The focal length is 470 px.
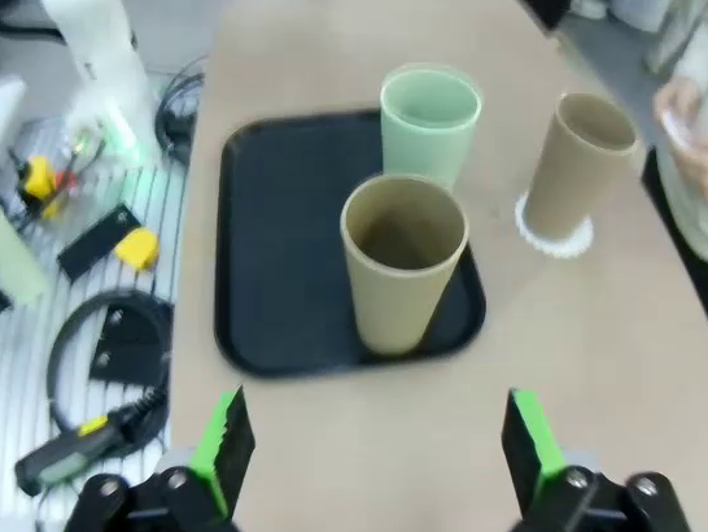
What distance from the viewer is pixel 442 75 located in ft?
1.29

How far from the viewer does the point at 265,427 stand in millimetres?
393

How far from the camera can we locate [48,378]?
554 mm

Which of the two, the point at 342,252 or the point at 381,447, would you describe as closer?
the point at 381,447

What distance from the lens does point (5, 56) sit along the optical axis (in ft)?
8.18

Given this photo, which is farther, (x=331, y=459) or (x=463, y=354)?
(x=463, y=354)

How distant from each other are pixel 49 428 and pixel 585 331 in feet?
2.23

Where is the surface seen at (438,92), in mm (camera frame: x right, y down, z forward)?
(77, -160, 406)

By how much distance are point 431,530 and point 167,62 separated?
8.126 ft

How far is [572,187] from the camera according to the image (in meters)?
0.41

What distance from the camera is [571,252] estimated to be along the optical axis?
488mm

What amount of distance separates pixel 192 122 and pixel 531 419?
2.617 ft

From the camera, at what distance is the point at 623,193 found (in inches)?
21.08

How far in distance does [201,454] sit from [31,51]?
359.0cm

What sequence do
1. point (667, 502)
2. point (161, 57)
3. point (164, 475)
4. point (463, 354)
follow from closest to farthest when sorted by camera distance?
point (667, 502) < point (164, 475) < point (463, 354) < point (161, 57)

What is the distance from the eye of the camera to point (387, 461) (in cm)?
37.7

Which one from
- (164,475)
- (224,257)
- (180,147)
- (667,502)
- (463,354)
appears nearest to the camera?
(667,502)

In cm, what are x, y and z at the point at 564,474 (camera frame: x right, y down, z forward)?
(4.7, 4.7, 9.1)

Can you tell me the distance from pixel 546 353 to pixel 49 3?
778 millimetres

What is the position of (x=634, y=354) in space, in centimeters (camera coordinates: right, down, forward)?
(29.3, 9.3, 42.1)

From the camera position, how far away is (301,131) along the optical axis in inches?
22.95

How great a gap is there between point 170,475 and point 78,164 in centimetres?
80.1

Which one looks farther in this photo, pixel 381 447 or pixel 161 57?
pixel 161 57
